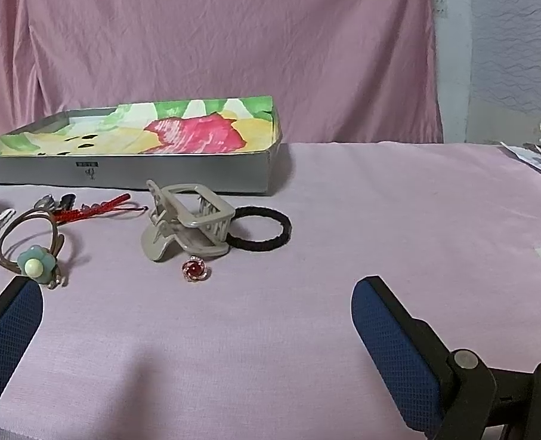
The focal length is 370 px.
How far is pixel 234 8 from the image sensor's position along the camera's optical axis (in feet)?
3.282

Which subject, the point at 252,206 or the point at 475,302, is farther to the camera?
the point at 252,206

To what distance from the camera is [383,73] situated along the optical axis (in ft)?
3.656

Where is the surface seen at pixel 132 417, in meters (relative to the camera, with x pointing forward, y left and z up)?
(0.127, 0.051, -0.082)

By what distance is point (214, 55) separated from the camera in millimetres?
1049

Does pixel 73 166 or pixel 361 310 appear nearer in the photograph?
pixel 361 310

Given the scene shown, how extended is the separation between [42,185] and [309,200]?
26.0cm

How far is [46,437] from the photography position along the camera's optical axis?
107mm

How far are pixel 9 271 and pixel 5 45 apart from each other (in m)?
1.165

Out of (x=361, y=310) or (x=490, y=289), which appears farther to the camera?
(x=490, y=289)

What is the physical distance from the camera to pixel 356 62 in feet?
3.538

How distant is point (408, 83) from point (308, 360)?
1200 mm

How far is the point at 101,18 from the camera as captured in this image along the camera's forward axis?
933 mm

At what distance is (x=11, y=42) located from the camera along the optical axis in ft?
2.947

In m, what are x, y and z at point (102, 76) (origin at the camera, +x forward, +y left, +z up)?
(0.994, 0.516, 0.446)

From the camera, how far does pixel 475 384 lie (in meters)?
0.066

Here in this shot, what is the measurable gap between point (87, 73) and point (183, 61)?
310 millimetres

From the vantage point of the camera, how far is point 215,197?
0.247 meters

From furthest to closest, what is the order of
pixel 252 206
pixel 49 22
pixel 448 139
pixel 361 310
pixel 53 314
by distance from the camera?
pixel 448 139 → pixel 49 22 → pixel 252 206 → pixel 53 314 → pixel 361 310

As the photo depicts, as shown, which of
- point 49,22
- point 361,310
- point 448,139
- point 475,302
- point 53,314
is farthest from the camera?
point 448,139

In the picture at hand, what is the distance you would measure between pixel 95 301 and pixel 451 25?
4.813 ft

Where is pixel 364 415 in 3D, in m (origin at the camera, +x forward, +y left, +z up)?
(0.135, -0.043, -0.081)

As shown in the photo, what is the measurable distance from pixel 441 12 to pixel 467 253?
1.282 m
